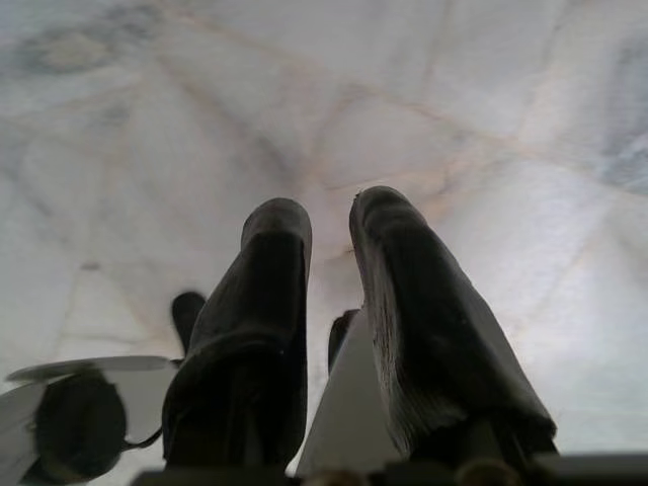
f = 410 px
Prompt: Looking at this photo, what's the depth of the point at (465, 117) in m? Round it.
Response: about 0.57m

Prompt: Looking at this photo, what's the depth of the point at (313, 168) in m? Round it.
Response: about 0.60m

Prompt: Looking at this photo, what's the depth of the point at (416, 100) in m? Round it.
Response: about 0.58m

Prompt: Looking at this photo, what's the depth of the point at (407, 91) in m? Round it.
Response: about 0.58m

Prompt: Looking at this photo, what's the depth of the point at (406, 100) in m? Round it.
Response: about 0.58m

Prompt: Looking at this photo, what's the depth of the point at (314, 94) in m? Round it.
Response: about 0.59m

